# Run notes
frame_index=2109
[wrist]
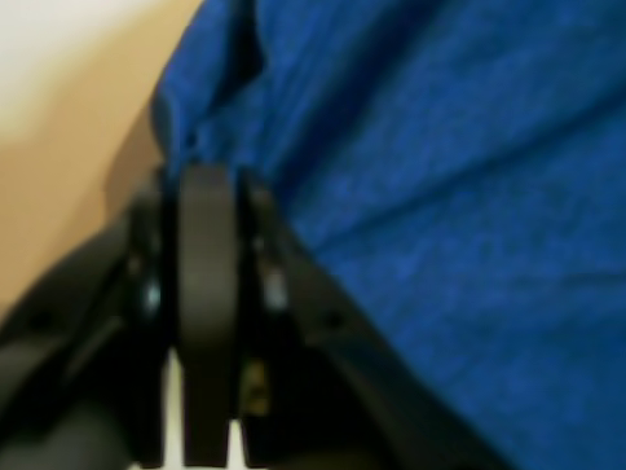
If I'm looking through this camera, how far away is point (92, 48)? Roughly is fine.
Roughly 17 centimetres.
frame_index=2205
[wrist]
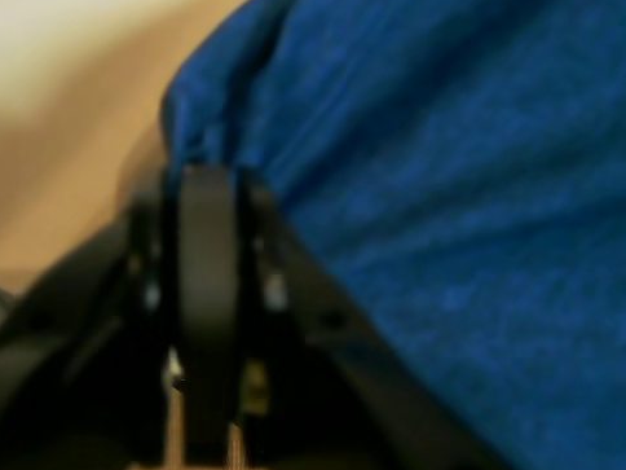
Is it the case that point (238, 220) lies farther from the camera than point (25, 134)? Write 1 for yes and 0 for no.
0
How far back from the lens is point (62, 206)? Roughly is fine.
That's 17 centimetres.
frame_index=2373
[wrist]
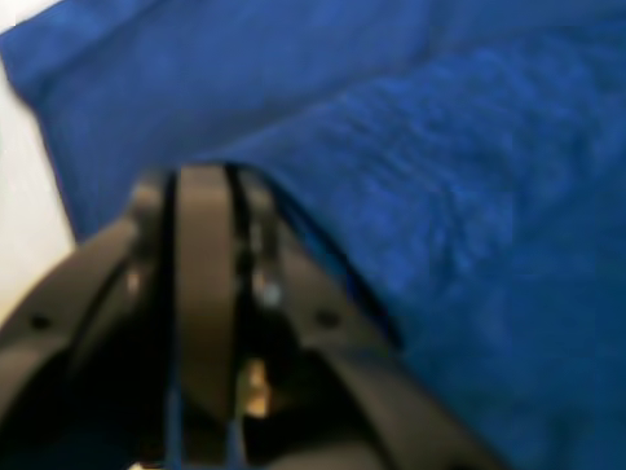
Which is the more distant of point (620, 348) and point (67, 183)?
That's point (67, 183).
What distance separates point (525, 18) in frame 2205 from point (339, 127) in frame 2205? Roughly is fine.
It comes to 4 centimetres.
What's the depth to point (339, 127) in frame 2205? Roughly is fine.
15 centimetres.
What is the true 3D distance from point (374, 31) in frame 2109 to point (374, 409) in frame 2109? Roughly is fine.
I'd say 10 centimetres.
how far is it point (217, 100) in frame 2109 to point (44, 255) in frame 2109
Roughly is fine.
6 centimetres
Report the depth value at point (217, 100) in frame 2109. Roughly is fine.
About 15 centimetres from the camera.
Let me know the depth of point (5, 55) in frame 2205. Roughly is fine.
I'd say 17 centimetres.
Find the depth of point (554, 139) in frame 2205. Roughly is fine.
Its depth is about 16 centimetres.
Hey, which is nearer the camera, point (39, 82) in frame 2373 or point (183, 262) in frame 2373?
Looks like point (183, 262) in frame 2373.
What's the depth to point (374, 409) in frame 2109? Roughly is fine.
I'd say 7 centimetres.
